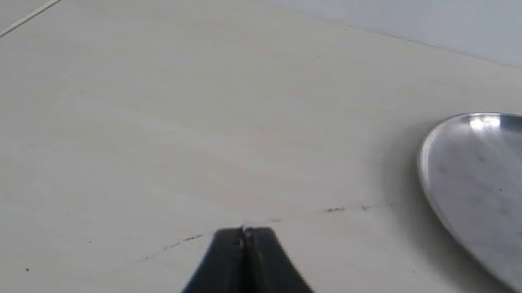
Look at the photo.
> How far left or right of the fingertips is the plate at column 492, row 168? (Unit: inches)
8.8 inches right.
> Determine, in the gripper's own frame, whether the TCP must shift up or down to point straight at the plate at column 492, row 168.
Down.
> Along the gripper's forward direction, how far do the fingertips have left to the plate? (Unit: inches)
12.2 inches.
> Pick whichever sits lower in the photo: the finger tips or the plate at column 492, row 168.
The finger tips.
